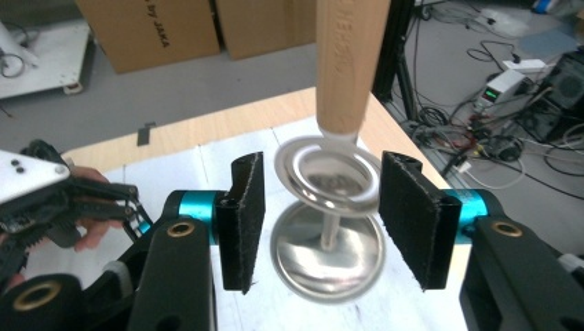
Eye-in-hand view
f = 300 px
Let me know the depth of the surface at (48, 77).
Roughly 162 cm from the viewpoint.

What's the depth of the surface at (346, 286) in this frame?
Roughly 35 cm from the viewpoint.

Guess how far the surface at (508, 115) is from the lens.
134 cm, roughly.

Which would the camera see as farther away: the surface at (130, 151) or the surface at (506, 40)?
That would be the surface at (506, 40).

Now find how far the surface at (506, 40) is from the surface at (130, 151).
It comes to 220 cm.

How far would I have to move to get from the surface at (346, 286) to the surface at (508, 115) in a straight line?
It's about 140 cm.

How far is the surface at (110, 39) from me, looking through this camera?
That's 160 cm.

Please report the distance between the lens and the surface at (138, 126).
Estimated at 148 cm.

